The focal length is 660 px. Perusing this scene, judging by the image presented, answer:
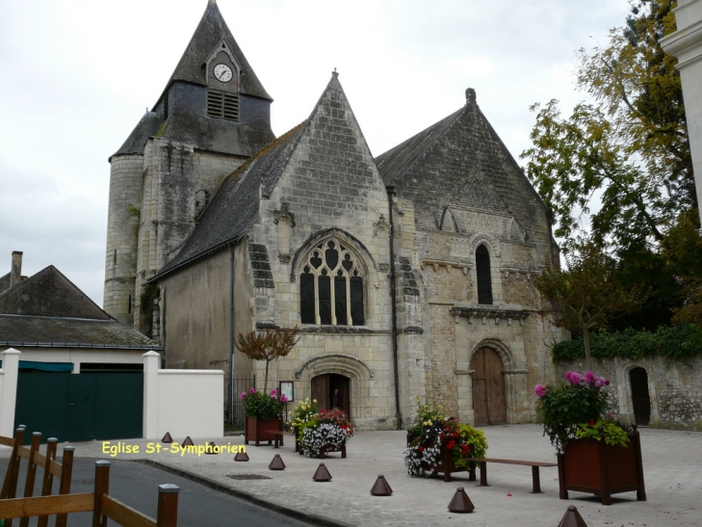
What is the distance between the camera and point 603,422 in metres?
7.74

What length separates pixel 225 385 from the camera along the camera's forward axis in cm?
1949

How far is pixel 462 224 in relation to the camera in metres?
23.2

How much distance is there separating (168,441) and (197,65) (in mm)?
19057

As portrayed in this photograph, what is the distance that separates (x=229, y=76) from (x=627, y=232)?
18.4 meters

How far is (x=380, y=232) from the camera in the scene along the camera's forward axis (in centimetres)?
2116

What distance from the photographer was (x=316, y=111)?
2067 centimetres

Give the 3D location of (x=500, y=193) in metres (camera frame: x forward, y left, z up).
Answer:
(24.65, -5.57, 2.62)

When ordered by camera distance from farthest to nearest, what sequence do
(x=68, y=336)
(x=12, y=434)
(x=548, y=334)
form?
1. (x=548, y=334)
2. (x=68, y=336)
3. (x=12, y=434)

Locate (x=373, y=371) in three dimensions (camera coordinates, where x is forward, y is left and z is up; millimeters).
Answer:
(19968, -669, -3260)

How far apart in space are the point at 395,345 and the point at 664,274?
9077mm

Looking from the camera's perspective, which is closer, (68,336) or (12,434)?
(12,434)

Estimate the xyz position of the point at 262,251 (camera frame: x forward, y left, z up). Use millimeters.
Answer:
(18767, 2517, 329)

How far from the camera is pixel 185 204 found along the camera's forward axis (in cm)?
2690

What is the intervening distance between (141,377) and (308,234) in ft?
20.7

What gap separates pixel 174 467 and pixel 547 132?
54.8 feet

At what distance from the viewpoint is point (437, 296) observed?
72.0 feet

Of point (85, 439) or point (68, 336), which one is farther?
point (68, 336)

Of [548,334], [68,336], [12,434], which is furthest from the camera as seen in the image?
[548,334]

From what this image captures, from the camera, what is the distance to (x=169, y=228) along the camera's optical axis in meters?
26.2

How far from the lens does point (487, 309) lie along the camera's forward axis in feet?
74.4

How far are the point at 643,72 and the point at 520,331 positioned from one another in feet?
31.1

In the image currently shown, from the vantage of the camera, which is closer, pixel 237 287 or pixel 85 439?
pixel 85 439
